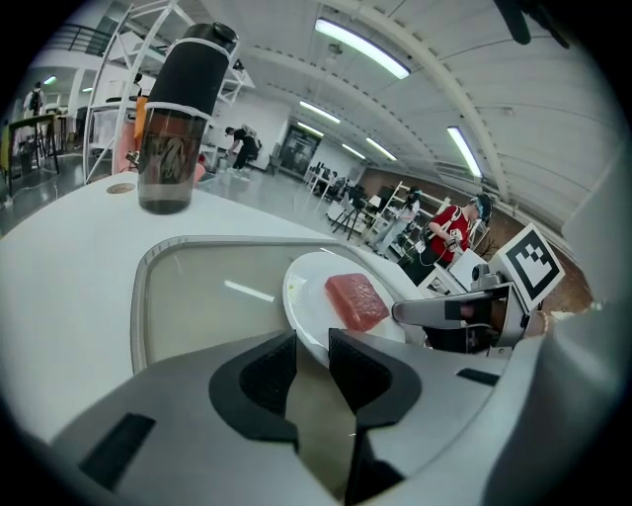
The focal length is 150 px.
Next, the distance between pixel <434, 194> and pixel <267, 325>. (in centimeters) Estimated: 506.5 centimeters.
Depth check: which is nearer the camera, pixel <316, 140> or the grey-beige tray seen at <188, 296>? Looks like the grey-beige tray seen at <188, 296>.
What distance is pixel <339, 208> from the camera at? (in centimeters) 322.3 centimeters or so.
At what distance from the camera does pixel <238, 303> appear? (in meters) 0.115 meters, roughly.
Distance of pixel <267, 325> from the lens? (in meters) Looks like 0.112 meters.
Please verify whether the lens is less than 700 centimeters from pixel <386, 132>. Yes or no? Yes.
